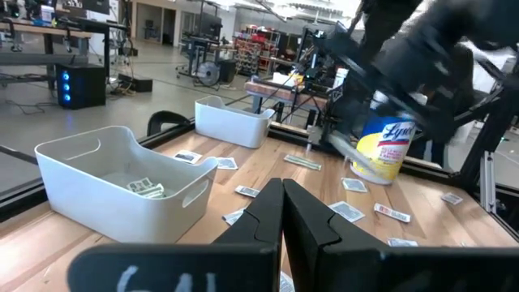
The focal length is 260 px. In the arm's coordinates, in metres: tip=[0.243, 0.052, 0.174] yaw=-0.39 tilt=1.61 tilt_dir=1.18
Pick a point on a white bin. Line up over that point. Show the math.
White bin: at (91, 161)
Spot straight below the gripper: below the picture
Offset right in the picture ≈ -0.243 m
Offset up in the picture ≈ 0.267 m
Picture right, in the arm's axes = (cos(yaw), sin(yaw)) = (cos(-0.39), sin(-0.39)) = (0.925, -0.380)
Picture up, in the arm's axes = (-sin(yaw), cos(yaw)) = (0.380, 0.925)
Move = offset right · picture right + offset up · picture up = -0.243 · (0.925, -0.380) + 0.267 · (0.380, 0.925) = (-0.123, 0.339) m
Target = tip + move = (0.243, 0.052) + (-0.123, 0.339) = (0.120, 0.391) m
Distance to move = √((-0.123)² + 0.339²) = 0.361 m
Already lined up (within 0.02 m)? 0.361 ≥ 0.02, so no
